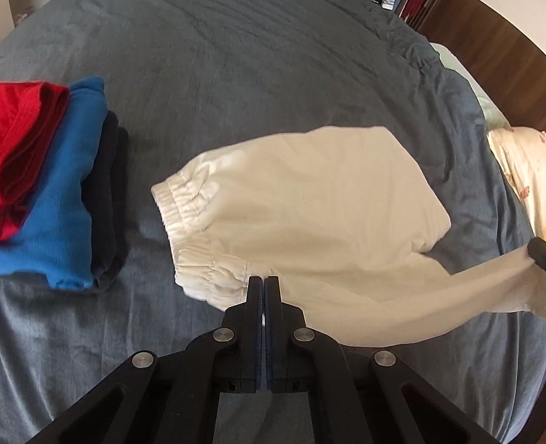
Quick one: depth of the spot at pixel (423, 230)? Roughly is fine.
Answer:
336 millimeters
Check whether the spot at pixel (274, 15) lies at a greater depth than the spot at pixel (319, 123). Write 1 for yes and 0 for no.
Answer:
1
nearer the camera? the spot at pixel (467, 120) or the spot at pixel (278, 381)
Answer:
the spot at pixel (278, 381)
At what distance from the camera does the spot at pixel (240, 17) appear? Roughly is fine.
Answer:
489 millimeters
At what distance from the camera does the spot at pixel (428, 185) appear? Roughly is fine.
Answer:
384 millimeters
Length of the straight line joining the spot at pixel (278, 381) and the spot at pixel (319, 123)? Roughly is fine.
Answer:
372 millimeters
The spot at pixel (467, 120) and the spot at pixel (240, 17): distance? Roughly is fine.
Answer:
638 millimeters
